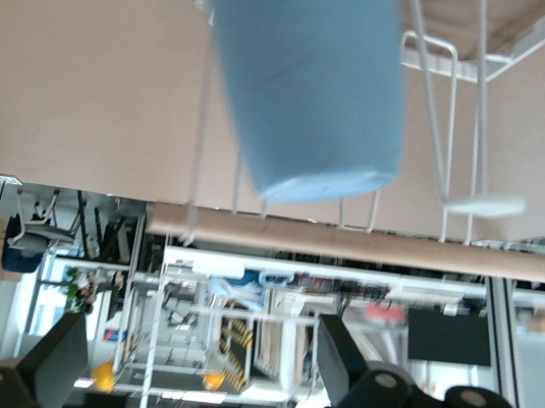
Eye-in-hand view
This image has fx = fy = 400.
1. how to center the jaws on the cup holder at (452,93)? left or right, up or down, how much
[a] right by 19.8 cm and down by 12.7 cm [b] left by 19.8 cm and up by 12.7 cm [c] left by 19.8 cm and down by 12.7 cm [d] right by 19.8 cm and up by 12.7 cm
d
2. Tell me how far into the scene the cup holder at (452,93) sits, measured from the camera.
[a] 66.7 cm [b] 46.7 cm [c] 32.7 cm
c
